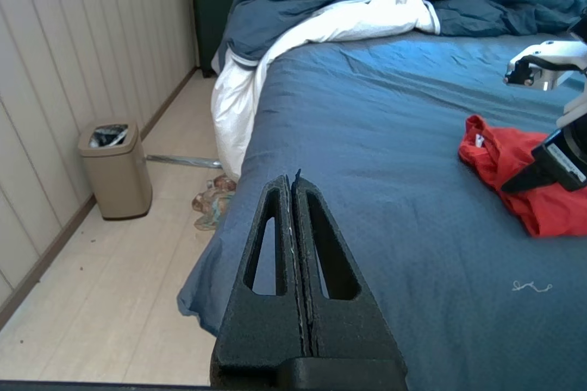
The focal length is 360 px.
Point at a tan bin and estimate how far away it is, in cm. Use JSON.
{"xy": [114, 163], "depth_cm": 106.8}
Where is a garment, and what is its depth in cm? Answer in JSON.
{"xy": [556, 212], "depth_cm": 36.8}
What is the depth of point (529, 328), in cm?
38.4
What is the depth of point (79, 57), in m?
1.113
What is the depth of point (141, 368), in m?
0.808
